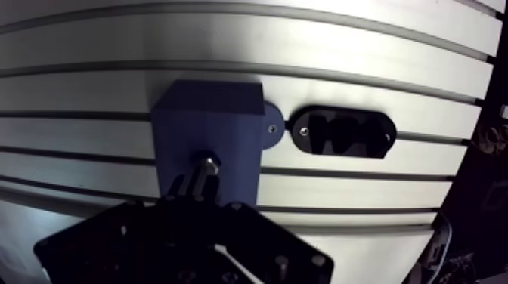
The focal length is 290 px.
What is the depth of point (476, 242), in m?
1.782
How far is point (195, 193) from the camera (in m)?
0.145
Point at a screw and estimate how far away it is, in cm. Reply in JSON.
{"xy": [304, 130], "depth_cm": 25.3}
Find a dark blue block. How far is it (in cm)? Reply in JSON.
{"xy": [207, 112], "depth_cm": 18.1}
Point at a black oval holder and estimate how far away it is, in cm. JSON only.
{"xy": [334, 131], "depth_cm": 23.1}
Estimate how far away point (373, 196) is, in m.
0.302
